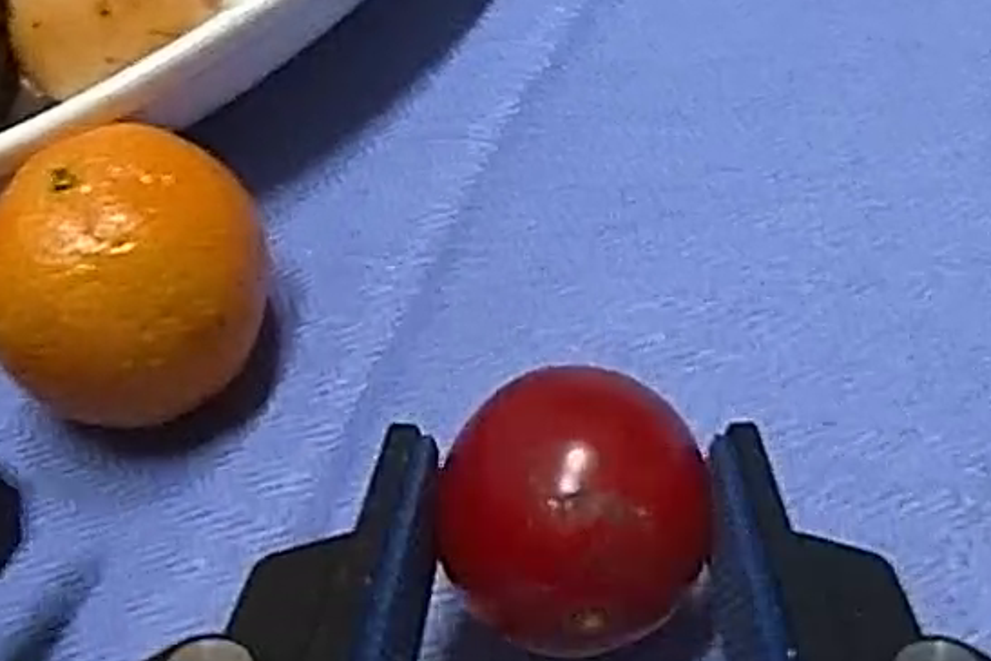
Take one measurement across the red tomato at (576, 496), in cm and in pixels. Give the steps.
Actual span ≈ 3.2 cm
Edges: (576, 366), (576, 660)
Span in pixels = 660 − 366 = 294 px
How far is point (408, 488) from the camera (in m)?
0.107
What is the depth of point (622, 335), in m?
0.166
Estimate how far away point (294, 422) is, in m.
0.164
